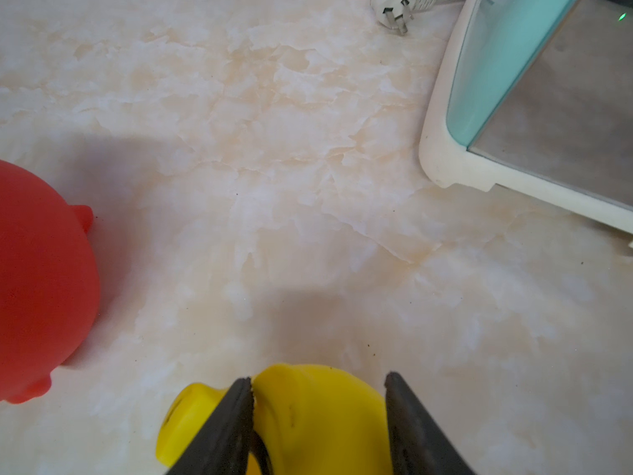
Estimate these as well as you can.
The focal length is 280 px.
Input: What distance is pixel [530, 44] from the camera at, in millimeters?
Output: It's about 122 millimeters away.
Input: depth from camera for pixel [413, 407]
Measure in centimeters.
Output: Roughly 8.0 centimeters from the viewpoint.
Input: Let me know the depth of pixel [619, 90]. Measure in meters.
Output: Roughly 0.120 meters.
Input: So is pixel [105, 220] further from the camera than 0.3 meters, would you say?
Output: nope
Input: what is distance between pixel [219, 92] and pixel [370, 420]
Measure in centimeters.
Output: Best guess: 25.5 centimeters.
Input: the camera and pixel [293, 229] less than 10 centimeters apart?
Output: nope
